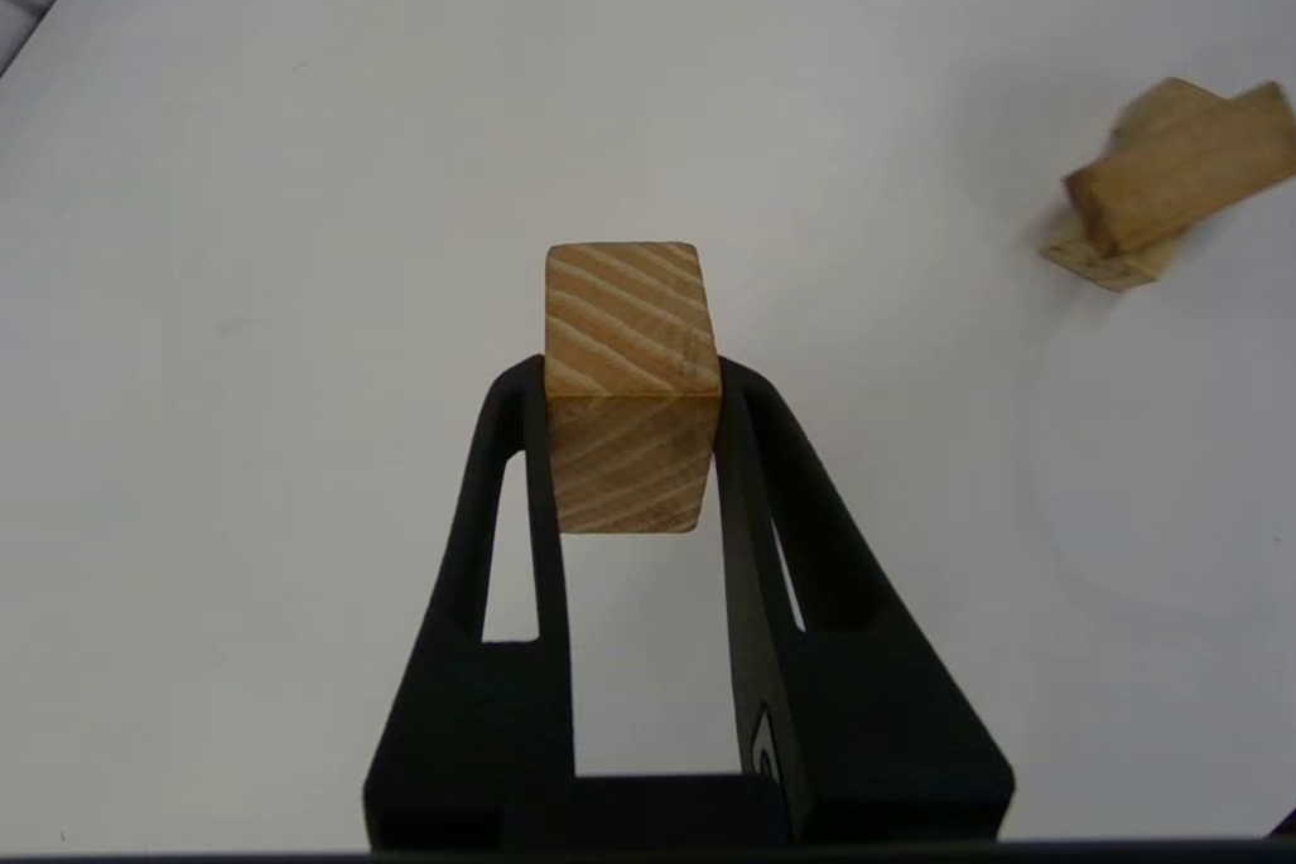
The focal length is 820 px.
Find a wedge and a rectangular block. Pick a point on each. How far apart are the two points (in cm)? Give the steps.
Wedge: pixel (624, 336), depth: about 12.3 cm
Rectangular block: pixel (1190, 164), depth: about 24.3 cm
Offset in the image plane: about 18.9 cm
Depth offset = 24.3 - 12.3 = 12.0 cm
Distance = sqrt(offset in the image plane^2 + depth offset^2) = sqrt(18.9^2 + 12.0^2) = 22.4 cm
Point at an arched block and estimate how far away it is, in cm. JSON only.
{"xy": [1108, 262], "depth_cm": 26.8}
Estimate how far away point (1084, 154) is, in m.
0.292
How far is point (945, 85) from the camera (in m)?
0.298
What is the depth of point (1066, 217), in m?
0.293
